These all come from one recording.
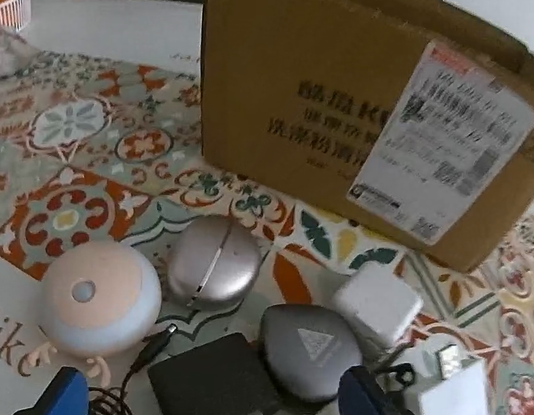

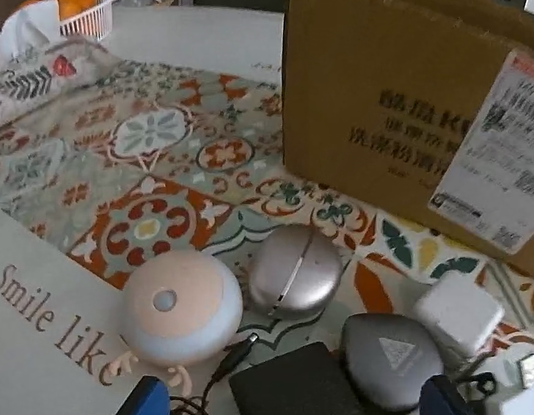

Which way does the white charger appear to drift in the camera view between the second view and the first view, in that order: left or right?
left
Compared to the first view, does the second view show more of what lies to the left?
yes
